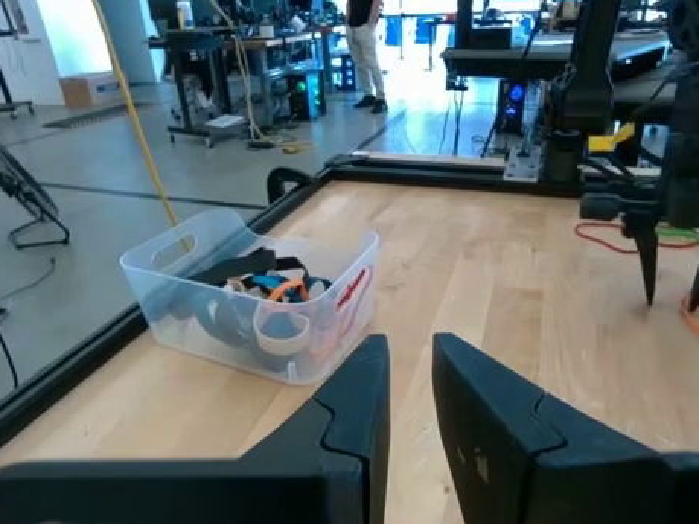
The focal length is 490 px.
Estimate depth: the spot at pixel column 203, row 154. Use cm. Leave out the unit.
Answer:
419.9
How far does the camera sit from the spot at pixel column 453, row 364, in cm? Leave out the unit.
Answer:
8.7
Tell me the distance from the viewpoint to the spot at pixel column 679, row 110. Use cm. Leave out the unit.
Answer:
38.8
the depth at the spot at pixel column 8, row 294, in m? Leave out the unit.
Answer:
2.237
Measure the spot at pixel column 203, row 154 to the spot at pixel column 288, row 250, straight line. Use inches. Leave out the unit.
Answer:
156.4
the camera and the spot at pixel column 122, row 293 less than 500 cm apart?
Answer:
yes
